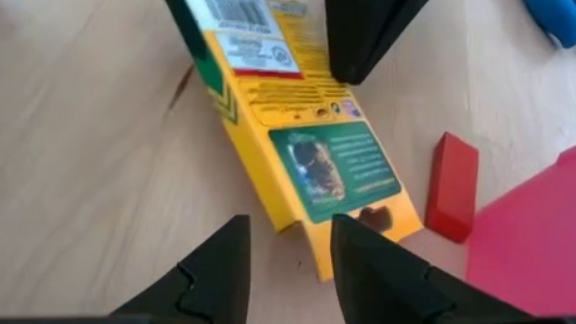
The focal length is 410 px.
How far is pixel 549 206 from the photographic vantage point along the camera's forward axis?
15.0cm

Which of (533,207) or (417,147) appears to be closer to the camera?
(533,207)

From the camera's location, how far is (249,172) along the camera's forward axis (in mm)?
146

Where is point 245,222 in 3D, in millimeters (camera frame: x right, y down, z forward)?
(-11, 15, 99)

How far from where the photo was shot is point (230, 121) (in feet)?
0.48

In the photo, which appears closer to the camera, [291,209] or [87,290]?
[87,290]

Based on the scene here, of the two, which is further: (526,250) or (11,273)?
(526,250)

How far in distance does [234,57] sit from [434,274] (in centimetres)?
10.7

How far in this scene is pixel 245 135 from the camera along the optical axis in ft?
0.47

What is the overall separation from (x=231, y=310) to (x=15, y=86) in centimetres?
11.4

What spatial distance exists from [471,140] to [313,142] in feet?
0.33

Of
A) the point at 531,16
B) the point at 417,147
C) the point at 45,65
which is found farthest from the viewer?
the point at 531,16

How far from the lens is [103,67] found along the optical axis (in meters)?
0.15

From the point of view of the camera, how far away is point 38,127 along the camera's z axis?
12.9 cm

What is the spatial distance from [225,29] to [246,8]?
0.065 feet

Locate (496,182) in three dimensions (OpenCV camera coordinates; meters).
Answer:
(0.102, 0.010, 0.208)

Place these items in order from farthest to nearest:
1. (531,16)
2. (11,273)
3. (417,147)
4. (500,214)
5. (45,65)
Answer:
(531,16)
(417,147)
(500,214)
(45,65)
(11,273)

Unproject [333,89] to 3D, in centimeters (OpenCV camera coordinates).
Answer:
(1.9, -3.1, 17.8)

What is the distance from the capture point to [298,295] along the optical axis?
0.14 meters

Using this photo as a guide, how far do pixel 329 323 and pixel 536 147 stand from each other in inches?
6.49

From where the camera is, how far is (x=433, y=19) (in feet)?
0.81

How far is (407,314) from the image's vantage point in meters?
0.07

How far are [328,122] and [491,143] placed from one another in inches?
4.08
